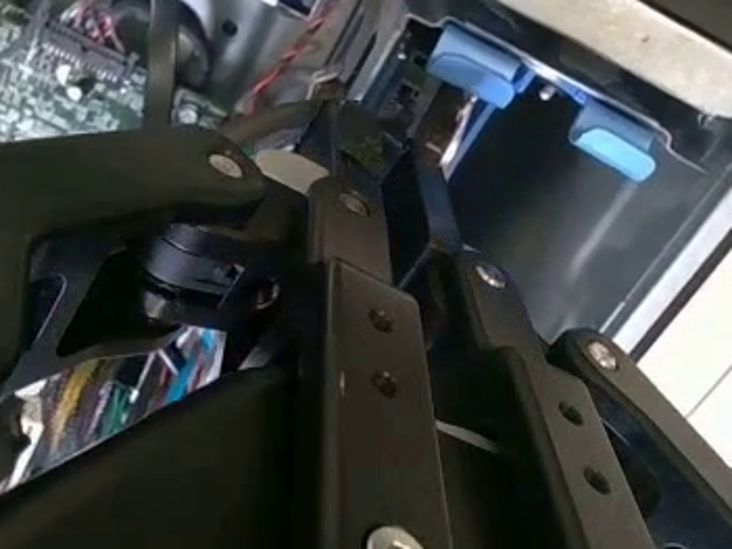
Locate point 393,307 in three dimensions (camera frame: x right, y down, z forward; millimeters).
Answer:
(3, 4, 97)

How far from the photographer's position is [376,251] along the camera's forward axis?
114 millimetres

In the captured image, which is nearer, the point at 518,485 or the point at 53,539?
the point at 53,539

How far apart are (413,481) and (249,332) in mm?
45

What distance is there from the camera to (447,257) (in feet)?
0.42

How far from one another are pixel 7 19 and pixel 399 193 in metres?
0.20

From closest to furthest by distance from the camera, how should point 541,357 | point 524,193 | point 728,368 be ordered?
point 541,357 → point 524,193 → point 728,368

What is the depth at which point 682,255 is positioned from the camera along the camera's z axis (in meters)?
0.16

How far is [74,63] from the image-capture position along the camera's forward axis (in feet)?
0.94

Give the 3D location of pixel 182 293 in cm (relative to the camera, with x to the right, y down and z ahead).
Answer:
(-2.4, 0.2, 10.7)

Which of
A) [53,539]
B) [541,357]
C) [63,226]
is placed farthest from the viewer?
[541,357]

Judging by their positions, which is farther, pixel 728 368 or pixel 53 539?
pixel 728 368

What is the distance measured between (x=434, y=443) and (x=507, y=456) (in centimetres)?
1.5

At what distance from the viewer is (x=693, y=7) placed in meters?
0.13

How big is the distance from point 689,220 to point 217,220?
101mm

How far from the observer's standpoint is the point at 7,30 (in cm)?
28.3

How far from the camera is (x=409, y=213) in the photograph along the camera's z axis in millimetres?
138

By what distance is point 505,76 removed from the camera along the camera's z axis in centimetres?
14.7

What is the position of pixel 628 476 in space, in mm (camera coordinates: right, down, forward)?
(34, 26, 109)

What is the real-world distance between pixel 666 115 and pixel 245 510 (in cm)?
11.9

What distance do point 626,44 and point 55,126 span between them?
23.0 centimetres

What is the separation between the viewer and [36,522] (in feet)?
0.20

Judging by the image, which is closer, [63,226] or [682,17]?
[63,226]
